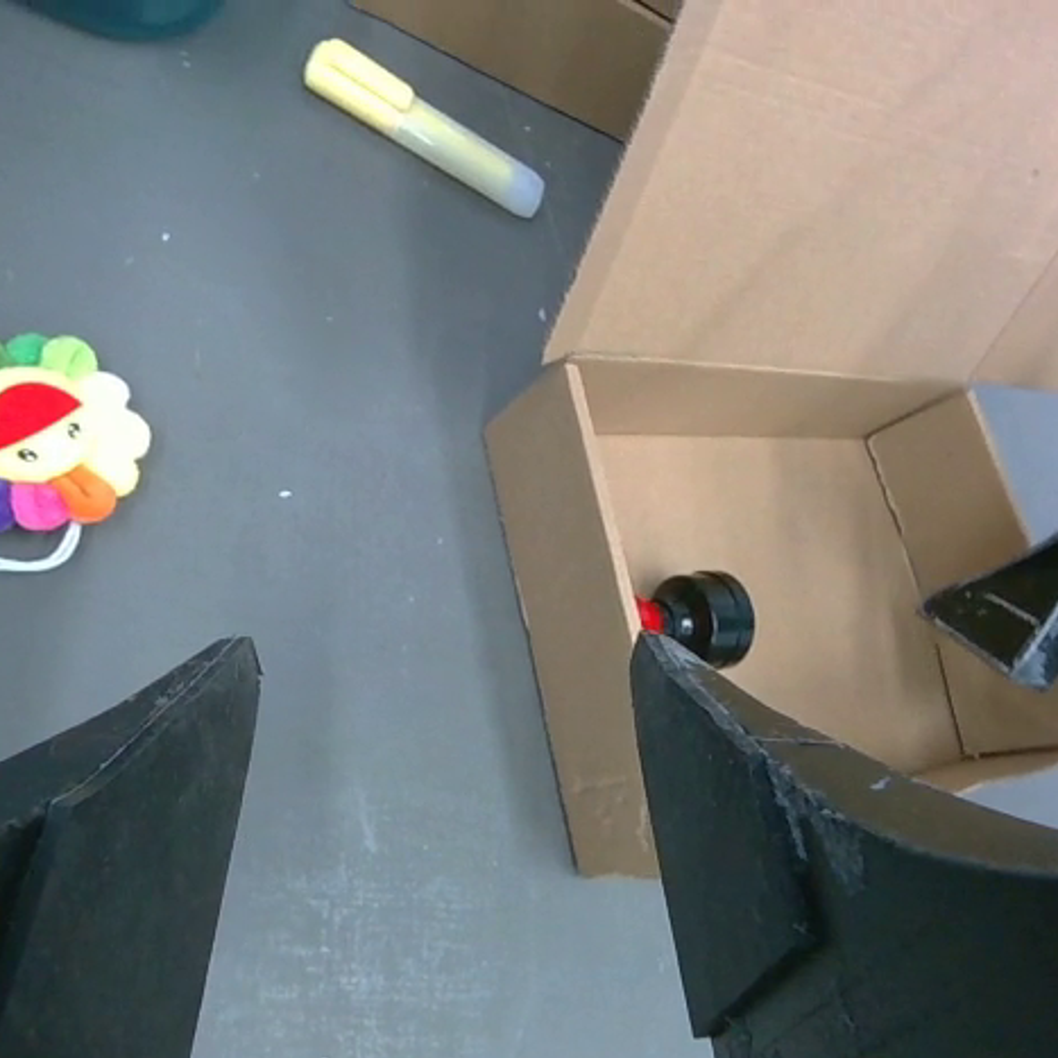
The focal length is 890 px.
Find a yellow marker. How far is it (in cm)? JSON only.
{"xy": [424, 155], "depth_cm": 39.4}
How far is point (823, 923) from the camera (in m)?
0.07
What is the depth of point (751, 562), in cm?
42.0
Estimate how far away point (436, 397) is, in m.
0.36
